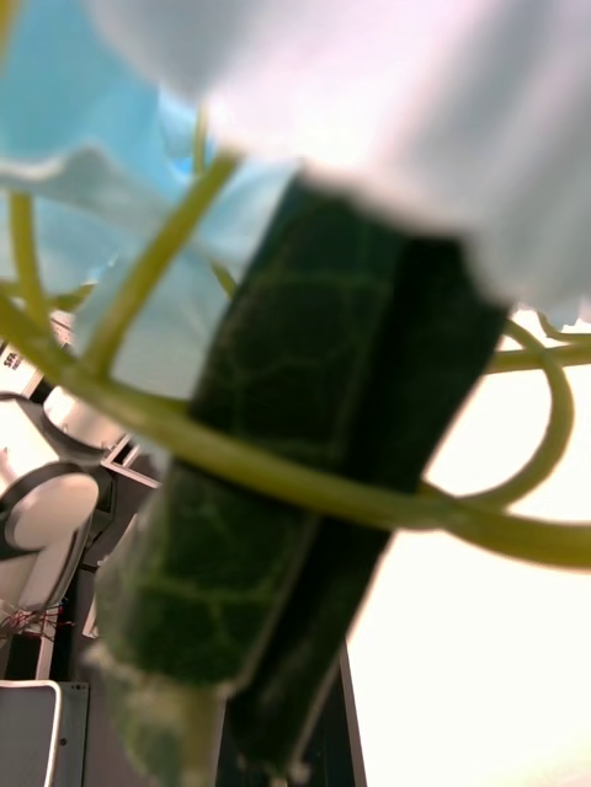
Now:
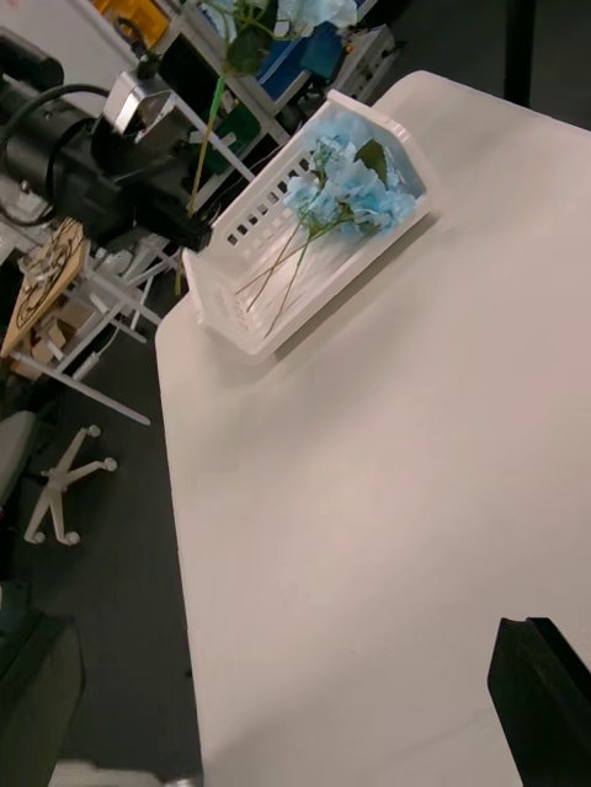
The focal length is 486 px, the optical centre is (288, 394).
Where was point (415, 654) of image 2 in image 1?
out of view
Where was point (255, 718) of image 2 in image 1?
out of view
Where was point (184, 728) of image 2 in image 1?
out of view
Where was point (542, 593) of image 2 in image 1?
out of view
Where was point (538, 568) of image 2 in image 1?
out of view
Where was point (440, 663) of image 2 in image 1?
out of view
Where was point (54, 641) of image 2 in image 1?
on the gripper
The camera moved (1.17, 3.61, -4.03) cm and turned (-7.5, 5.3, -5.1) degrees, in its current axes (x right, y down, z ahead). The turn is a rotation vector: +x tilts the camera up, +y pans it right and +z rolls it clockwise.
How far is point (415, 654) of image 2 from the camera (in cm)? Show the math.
Match in image 1: out of view, so can't triangulate
Estimated depth ≈ 41.3 cm
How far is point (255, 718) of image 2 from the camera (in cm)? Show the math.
Match in image 1: out of view, so can't triangulate
Estimated depth ≈ 48.5 cm
